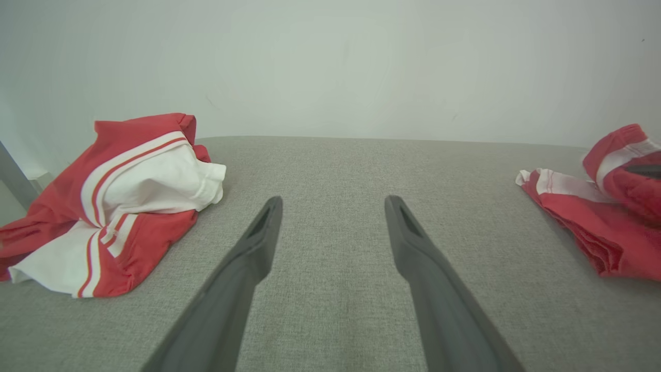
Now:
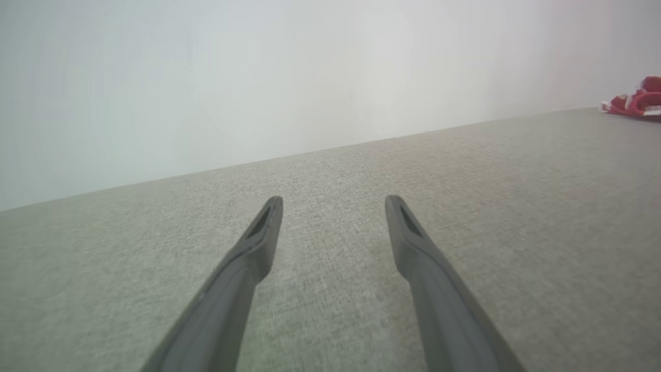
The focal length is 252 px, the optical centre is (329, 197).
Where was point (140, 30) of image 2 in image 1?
[334, 68]
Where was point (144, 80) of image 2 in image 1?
[326, 96]
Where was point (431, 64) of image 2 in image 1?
[525, 116]
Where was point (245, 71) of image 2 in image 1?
[385, 100]
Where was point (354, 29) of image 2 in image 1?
[468, 83]
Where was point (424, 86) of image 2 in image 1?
[514, 131]
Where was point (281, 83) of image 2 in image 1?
[405, 111]
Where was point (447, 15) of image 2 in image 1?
[548, 82]
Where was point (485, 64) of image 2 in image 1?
[576, 123]
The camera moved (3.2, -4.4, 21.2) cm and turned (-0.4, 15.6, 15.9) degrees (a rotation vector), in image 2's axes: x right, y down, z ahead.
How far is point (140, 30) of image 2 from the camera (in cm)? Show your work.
In image 1: (334, 68)
Lens distortion: too large to triangulate
Estimated depth ≈ 31.5 cm
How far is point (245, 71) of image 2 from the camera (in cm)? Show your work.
In image 1: (385, 100)
Lens distortion: small
Without the rotation = (385, 100) rotated by (0.4, -15.6, -15.9) degrees = (288, 97)
Disparity in x = 288 - 245 = 43 px
Pixels from centre = 288 - 329 = -41 px
Depth = (focal length · move right - pixels from centre · move ahead) / disparity = (252 · 3.2 - (-41) · 21.2) / 43 = (806.4 - (-869.2)) / 43 = 1675.6 / 43 = 39.0 cm
